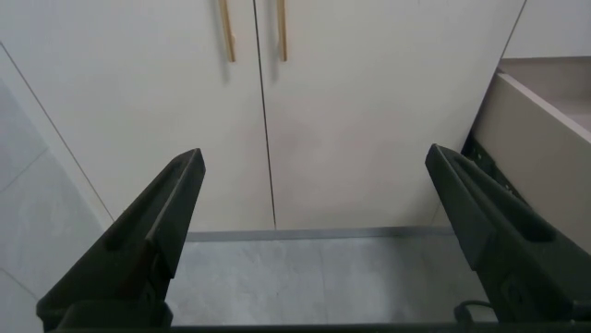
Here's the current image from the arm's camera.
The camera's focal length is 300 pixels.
(1) the depth at point (344,302) (inches)?
Solution: Approx. 28.9 in
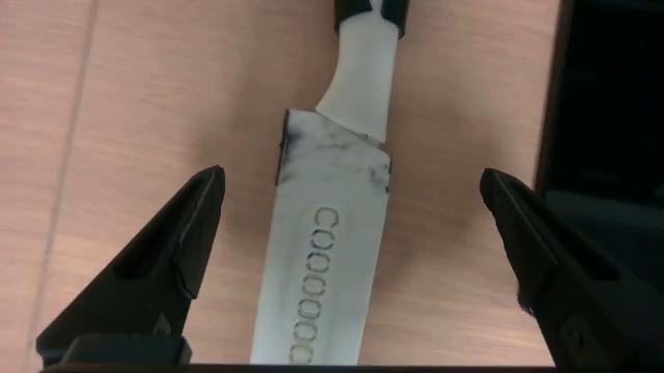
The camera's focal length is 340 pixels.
(2) the depth at the knife @ (331,249) (inches)?
Solution: Approx. 4.5 in
